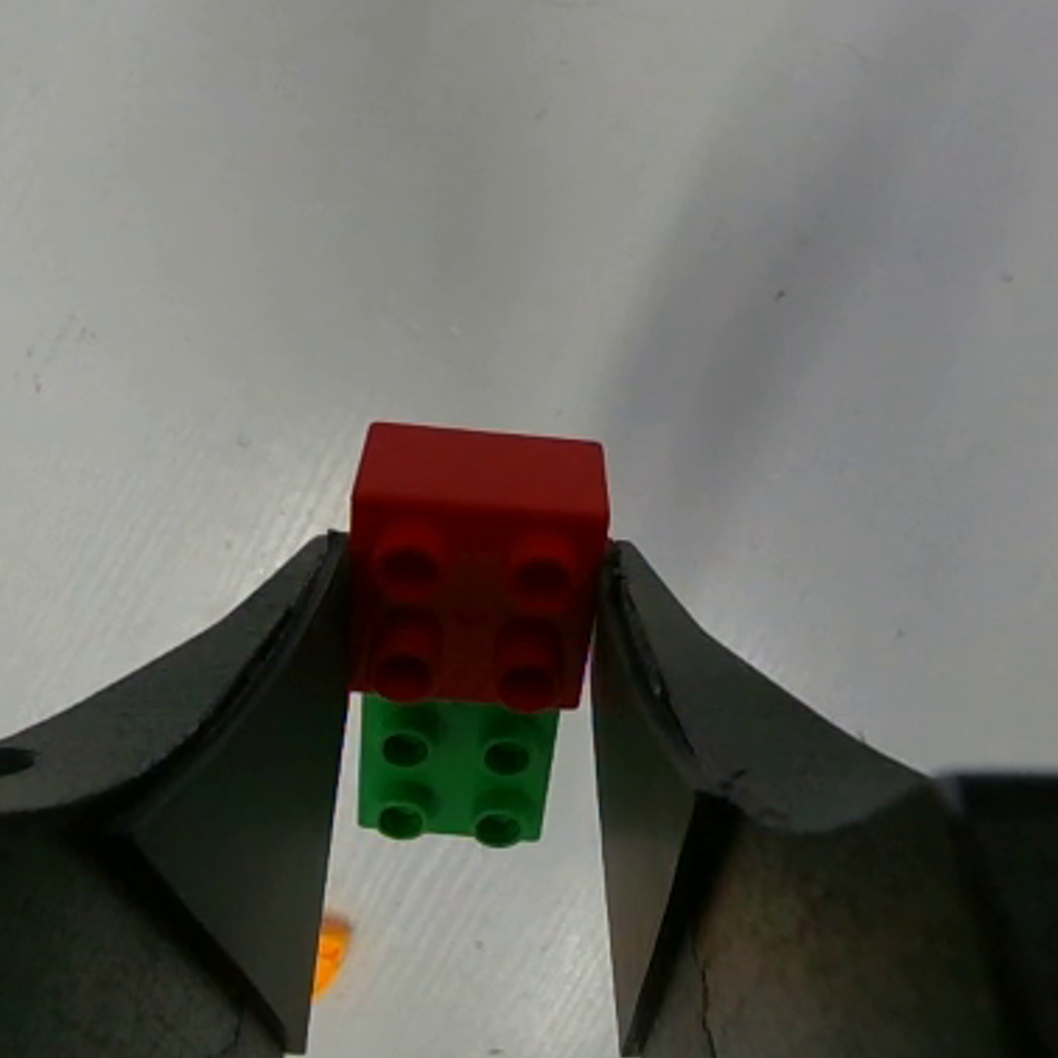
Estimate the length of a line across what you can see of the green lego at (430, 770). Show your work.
Actual span ≈ 2.9 cm
Edges: (359, 764), (549, 780)
Span in pixels = √((549 − 359)² + (780 − 764)²) = 191 px
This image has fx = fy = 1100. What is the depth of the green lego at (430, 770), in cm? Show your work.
Distance = focal length × actual span ÷ span in pixels = 1100 × 2.9 ÷ 191 = 16.7 cm
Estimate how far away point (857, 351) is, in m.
0.33
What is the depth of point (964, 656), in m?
0.33
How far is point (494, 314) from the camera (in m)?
0.33
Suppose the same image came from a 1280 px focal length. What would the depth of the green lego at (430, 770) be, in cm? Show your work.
Distance = focal length × actual span ÷ span in pixels = 1280 × 2.9 ÷ 191 = 19.4 cm
